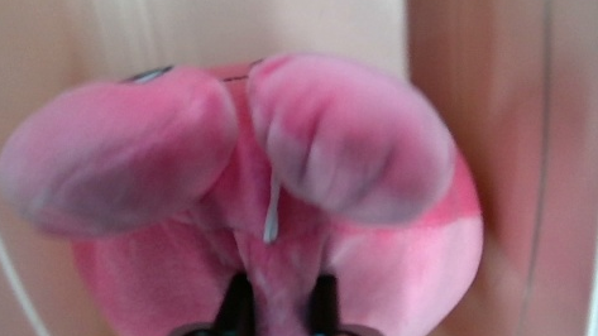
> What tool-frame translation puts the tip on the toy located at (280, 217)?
0.2 centimetres left, 3.2 centimetres up, 0.3 centimetres back
